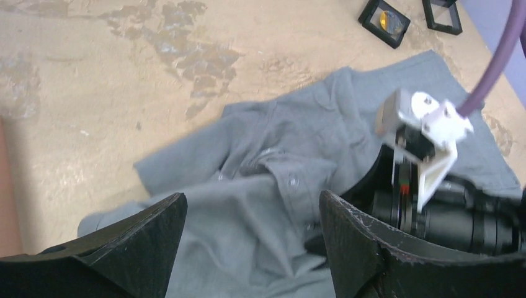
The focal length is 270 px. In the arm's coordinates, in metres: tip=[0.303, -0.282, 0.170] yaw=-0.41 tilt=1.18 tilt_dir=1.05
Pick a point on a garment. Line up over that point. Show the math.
Garment: at (289, 147)
Where the gripper would land: (229, 215)
Offset right in the picture ~ 0.071 m
Offset up in the picture ~ 0.084 m
Picture right, in the arm's axes = (cos(yaw), sin(yaw)) = (cos(-0.41), sin(-0.41)) = (0.917, -0.399)
Picture up, in the arm's axes = (-sin(yaw), cos(yaw)) = (0.399, 0.917)
Move = offset right * picture right + offset up * picture up = 0.071 * (0.917, -0.399) + 0.084 * (0.399, 0.917) = (0.099, 0.049) m
Target = tip + move = (0.303, -0.282) + (0.099, 0.049) = (0.402, -0.233) m
Length of the move = sqrt(0.099**2 + 0.049**2) = 0.110 m
Lined up before the move (within 0.02 m)? 0.110 >= 0.02, so no
